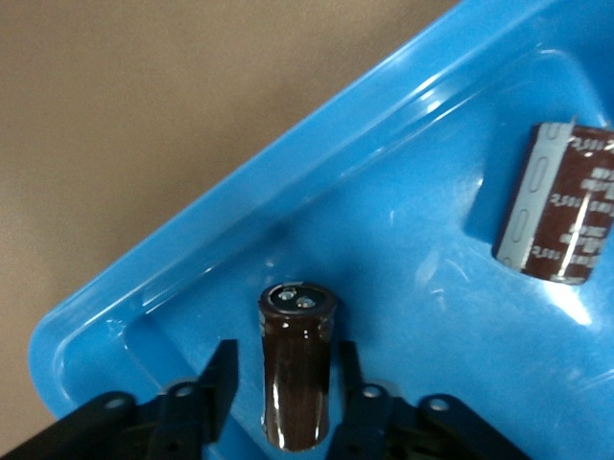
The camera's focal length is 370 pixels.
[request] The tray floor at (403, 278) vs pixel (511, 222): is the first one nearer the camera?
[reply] Nope
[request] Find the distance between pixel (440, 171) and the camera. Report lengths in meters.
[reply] Around 0.134 m
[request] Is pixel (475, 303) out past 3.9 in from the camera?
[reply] Yep
